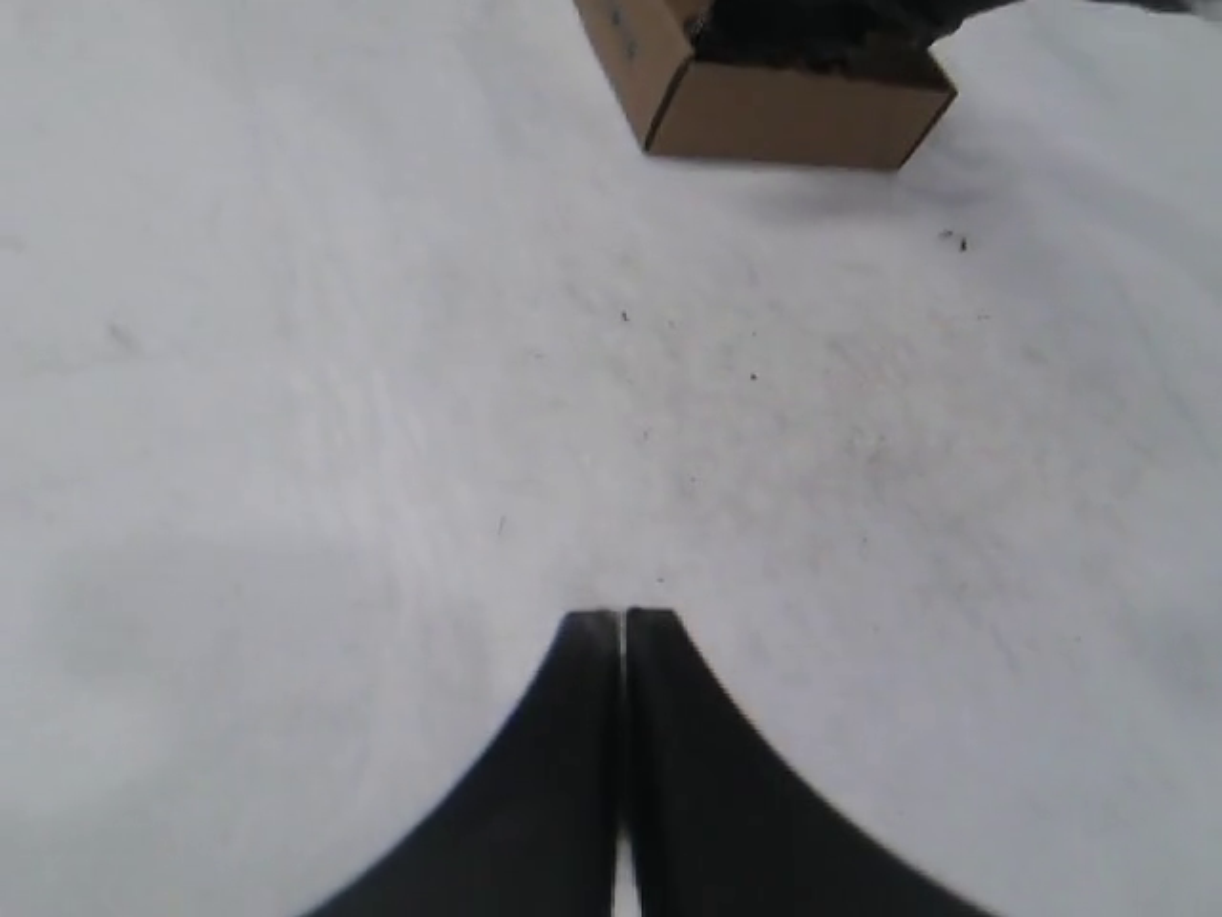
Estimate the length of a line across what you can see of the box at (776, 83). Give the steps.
True size: about 16.1 cm
Endpoints: (607, 73), (954, 95)
Size in pixels = sqrt((954 - 607)^2 + (95 - 73)^2) = 348 px
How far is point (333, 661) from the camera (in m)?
0.240
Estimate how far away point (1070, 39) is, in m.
0.647
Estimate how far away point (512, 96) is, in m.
0.399
